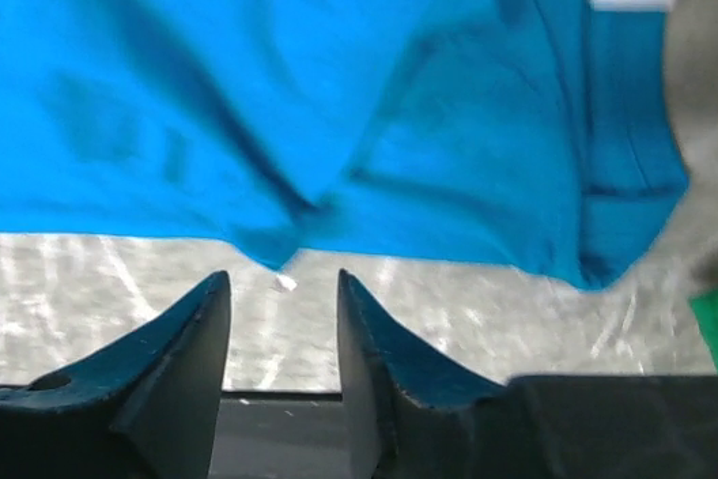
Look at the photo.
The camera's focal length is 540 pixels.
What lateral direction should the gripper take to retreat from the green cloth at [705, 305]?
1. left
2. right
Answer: 1. left
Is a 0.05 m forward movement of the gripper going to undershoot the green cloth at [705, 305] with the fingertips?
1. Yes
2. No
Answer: 2. No
